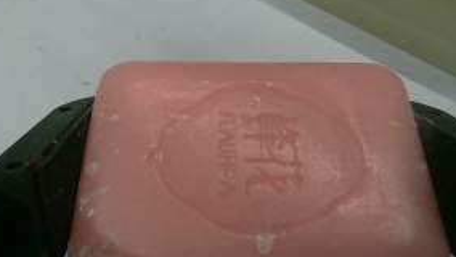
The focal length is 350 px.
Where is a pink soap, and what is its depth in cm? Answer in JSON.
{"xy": [257, 174], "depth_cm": 6.8}
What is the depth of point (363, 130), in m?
0.074
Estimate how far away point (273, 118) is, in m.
0.074
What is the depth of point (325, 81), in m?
0.080
